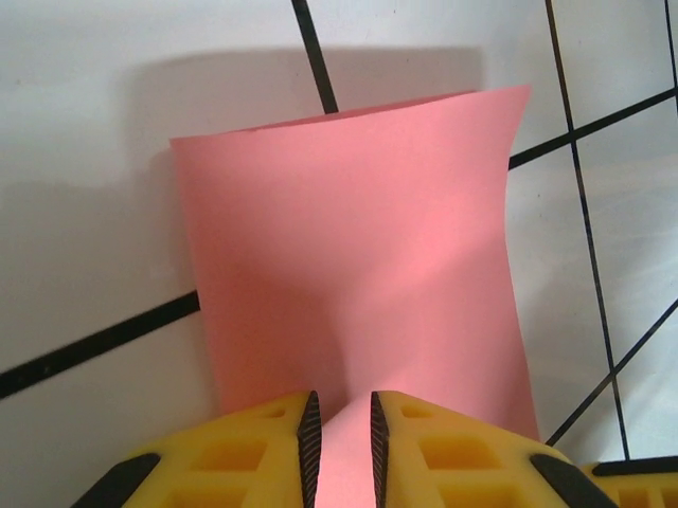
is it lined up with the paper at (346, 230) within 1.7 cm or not nope
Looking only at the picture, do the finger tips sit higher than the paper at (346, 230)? nope
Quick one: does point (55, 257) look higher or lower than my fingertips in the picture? higher
